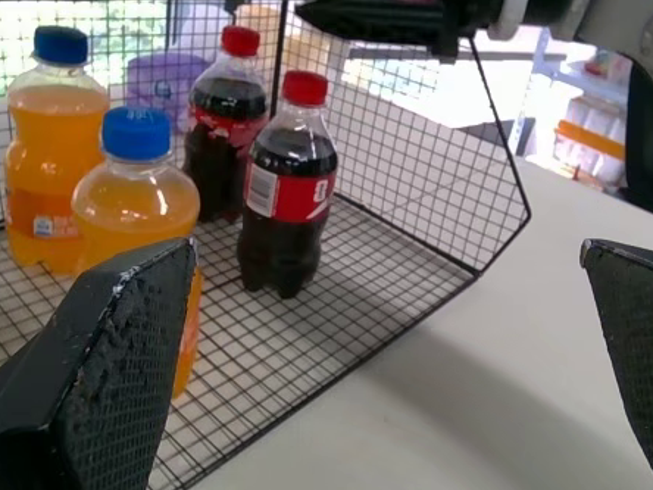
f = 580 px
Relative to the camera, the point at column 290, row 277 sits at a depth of 39.7 centimeters.
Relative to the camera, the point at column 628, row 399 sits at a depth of 8.9 centimeters.
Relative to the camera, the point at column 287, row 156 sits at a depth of 35.6 centimeters.
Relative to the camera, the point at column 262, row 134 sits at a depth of 36.6 centimeters.
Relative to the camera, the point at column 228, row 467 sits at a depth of 28.8 centimeters.
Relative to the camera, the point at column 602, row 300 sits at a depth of 9.8 centimeters.
